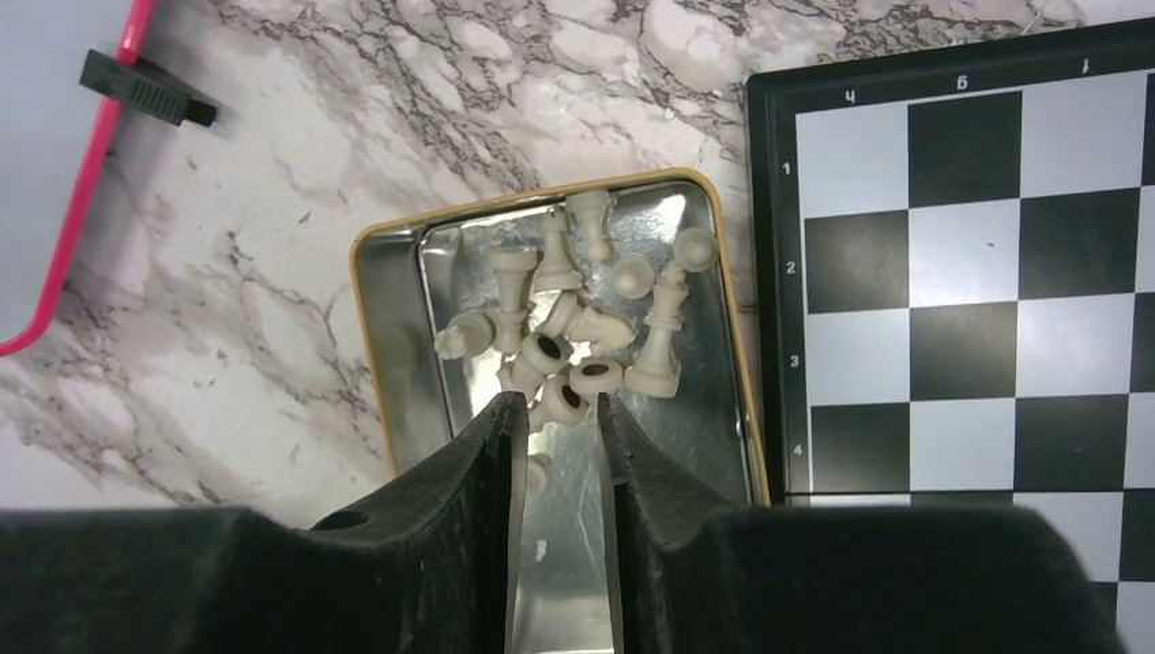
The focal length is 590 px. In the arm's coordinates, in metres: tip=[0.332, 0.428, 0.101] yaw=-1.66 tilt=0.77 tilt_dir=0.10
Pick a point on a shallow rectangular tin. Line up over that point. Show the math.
Shallow rectangular tin: pixel (422, 278)
Where the gripper would land: (601, 359)
Error right in the image ≈ -0.070 m
Error up in the image ≈ 0.030 m
Image right, in the arm's axes = (cos(yaw), sin(yaw)) = (cos(-1.66), sin(-1.66)) = (-0.089, -0.996)
Image up, in the arm's axes = (-sin(yaw), cos(yaw)) = (0.996, -0.089)
Move = error right × image right + error up × image up = -0.070 × (-0.089, -0.996) + 0.030 × (0.996, -0.089) = (0.036, 0.067) m
Target = tip + move = (0.332, 0.428) + (0.036, 0.067) = (0.368, 0.495) m
Distance to move = √(0.036² + 0.067²) = 0.076 m
Lined up before moving (within 0.02 m)? 0.076 ≥ 0.02, so no
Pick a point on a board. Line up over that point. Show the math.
Board: pixel (952, 162)
Where the gripper would land: (601, 359)
Error right in the image ≈ 0.111 m
Error up in the image ≈ 0.066 m
Image right, in the arm's axes = (cos(yaw), sin(yaw)) = (cos(-1.66), sin(-1.66)) = (-0.089, -0.996)
Image up, in the arm's axes = (-sin(yaw), cos(yaw)) = (0.996, -0.089)
Move = error right × image right + error up × image up = 0.111 × (-0.089, -0.996) + 0.066 × (0.996, -0.089) = (0.056, -0.116) m
Target = tip + move = (0.332, 0.428) + (0.056, -0.116) = (0.388, 0.312) m
Distance to move = √(0.056² + (-0.116)²) = 0.129 m
Lined up before moving (within 0.02 m)? 0.129 ≥ 0.02, so no
